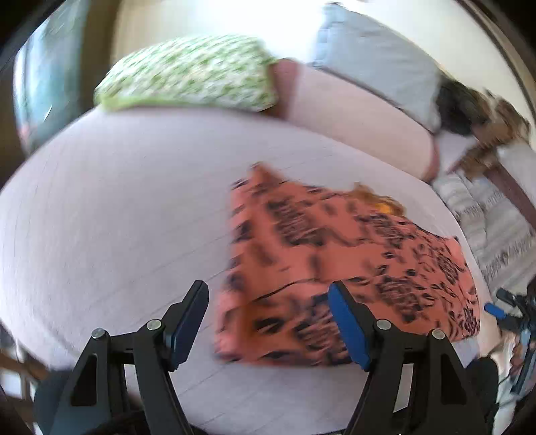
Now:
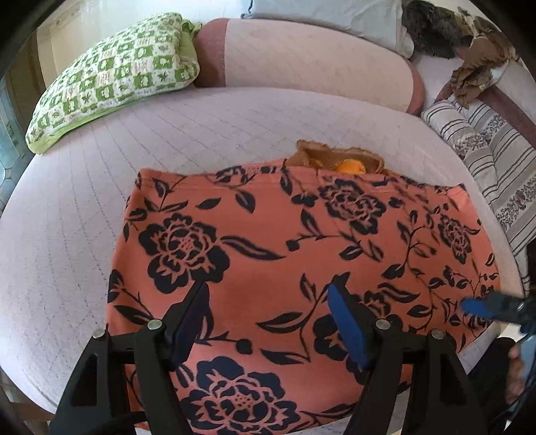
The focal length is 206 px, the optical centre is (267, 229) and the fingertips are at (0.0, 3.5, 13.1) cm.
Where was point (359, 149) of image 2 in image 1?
[390, 199]
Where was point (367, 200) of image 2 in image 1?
[393, 230]
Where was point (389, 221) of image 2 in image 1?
[406, 245]
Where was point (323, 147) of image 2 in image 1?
[369, 190]
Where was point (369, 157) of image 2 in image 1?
[395, 205]
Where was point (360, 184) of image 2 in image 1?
[389, 220]
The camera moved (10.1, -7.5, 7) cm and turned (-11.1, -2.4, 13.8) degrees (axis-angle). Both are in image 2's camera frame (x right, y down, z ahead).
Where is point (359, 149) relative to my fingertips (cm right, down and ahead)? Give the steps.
Same point in image 1: (390, 199)
Lens distortion: too large to triangulate
Estimated depth ≈ 26.3 cm
Right of the camera ≈ 13.4 cm
Down from the camera ≈ -11.6 cm
From the fingertips = (right, down, depth) - fingertips = (13.4, -11.6, 26.3) - (0.0, 3.5, 13.1) = (13.4, -15.1, 13.2) cm
Would the fingertips close on that exact spot? no
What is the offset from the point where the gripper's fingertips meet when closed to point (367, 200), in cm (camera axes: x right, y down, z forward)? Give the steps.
Same point in image 1: (393, 230)
Lens distortion: too large to triangulate
Estimated depth ≈ 21.5 cm
Right of the camera ≈ 11.4 cm
Down from the camera ≈ -3.3 cm
From the fingertips = (right, down, depth) - fingertips = (11.4, -3.3, 21.5) - (0.0, 3.5, 13.1) = (11.4, -6.8, 8.4) cm
Would the fingertips close on that exact spot? no
